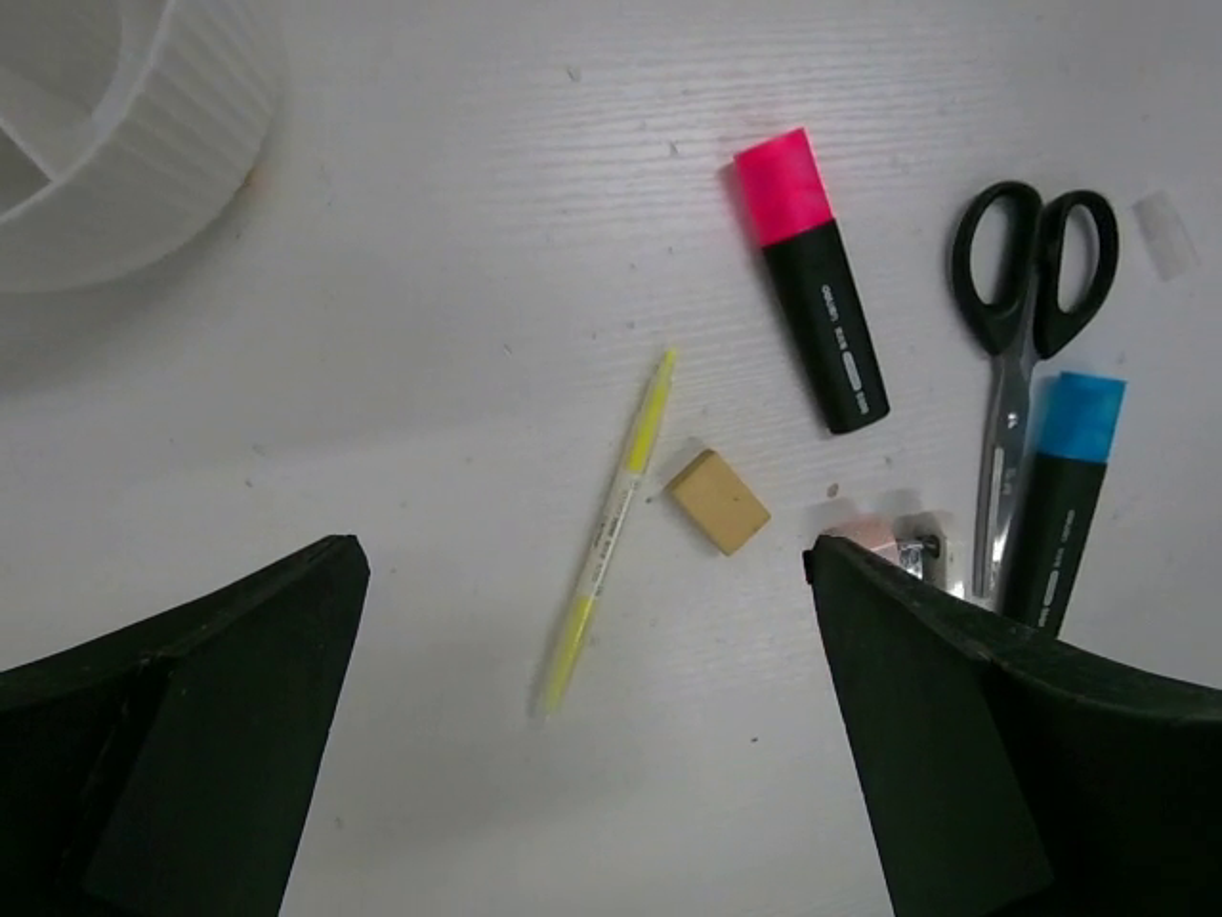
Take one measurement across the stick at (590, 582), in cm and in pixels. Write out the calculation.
Physical size ≈ 14.0 cm
Endpoints: (544, 711), (673, 351)
Apparent size = sqrt((673 - 544)^2 + (711 - 351)^2) = 382 px
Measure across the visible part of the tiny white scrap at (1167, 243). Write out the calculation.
Physical size ≈ 3.4 cm
Endpoints: (1146, 195), (1181, 274)
Apparent size = sqrt((1181 - 1146)^2 + (274 - 195)^2) = 86 px
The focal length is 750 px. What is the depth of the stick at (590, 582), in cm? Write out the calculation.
Distance = focal length * physical size / apparent size = 750 * 14.0 / 382 = 27.5 cm
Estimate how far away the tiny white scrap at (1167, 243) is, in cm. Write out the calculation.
Distance = focal length * physical size / apparent size = 750 * 3.4 / 86 = 29.7 cm
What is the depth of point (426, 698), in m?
0.271
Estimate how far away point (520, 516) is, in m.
0.266
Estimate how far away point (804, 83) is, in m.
0.260
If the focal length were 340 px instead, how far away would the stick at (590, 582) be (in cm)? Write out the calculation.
Distance = focal length * physical size / apparent size = 340 * 14.0 / 382 = 12.5 cm
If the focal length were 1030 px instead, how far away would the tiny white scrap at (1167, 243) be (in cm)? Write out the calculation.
Distance = focal length * physical size / apparent size = 1030 * 3.4 / 86 = 40.7 cm
